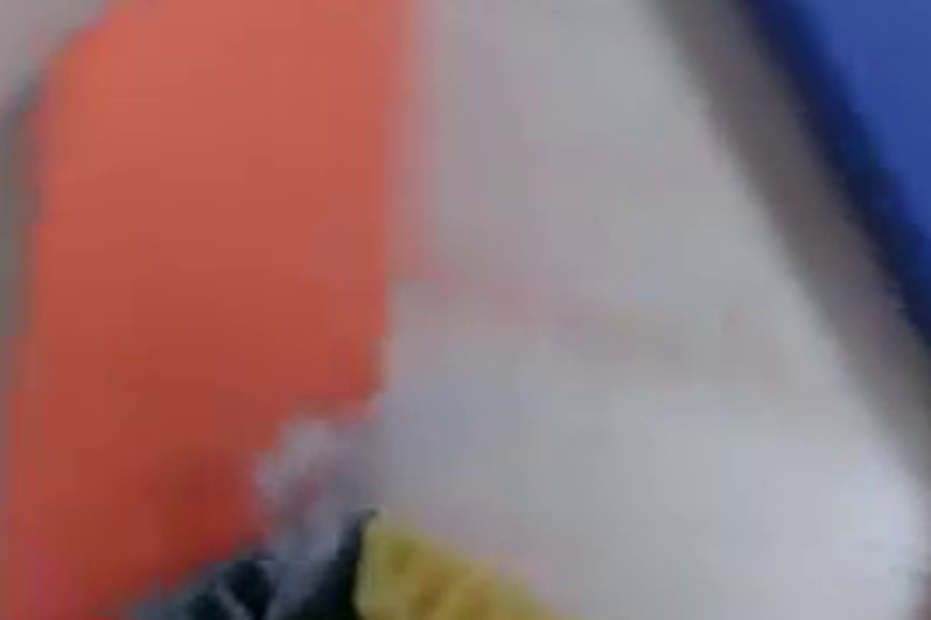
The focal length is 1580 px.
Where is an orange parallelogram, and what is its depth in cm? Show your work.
Pixel: (215, 246)
Edges: (19, 216), (392, 249)
Span in pixels = sqrt((392 - 19)^2 + (249 - 216)^2) = 374 px
Real span: about 2.8 cm
Depth = focal length * real span / span in pixels = 1580 * 2.8 / 374 = 11.8 cm
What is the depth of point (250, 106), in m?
0.120
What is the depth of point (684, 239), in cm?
12.5
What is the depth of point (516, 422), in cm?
12.5
